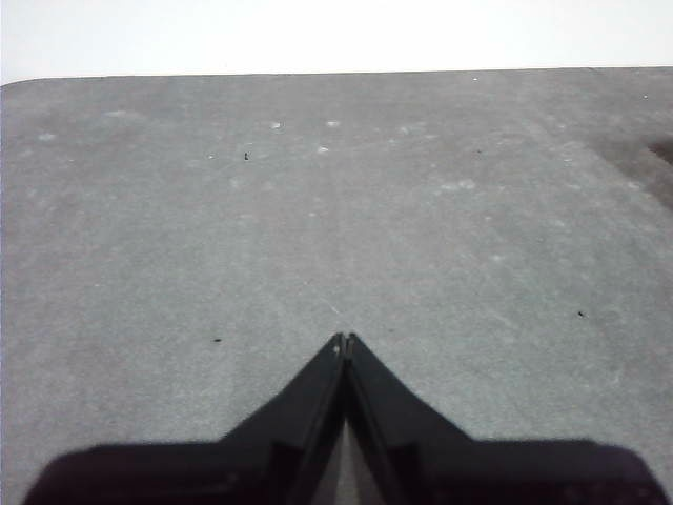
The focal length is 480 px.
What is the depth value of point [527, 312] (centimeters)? 29.7 centimeters
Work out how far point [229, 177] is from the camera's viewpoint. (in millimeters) 440 millimeters
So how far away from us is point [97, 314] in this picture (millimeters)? 290 millimeters
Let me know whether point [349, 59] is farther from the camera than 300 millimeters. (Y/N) Y
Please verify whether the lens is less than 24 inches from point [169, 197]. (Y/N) Y
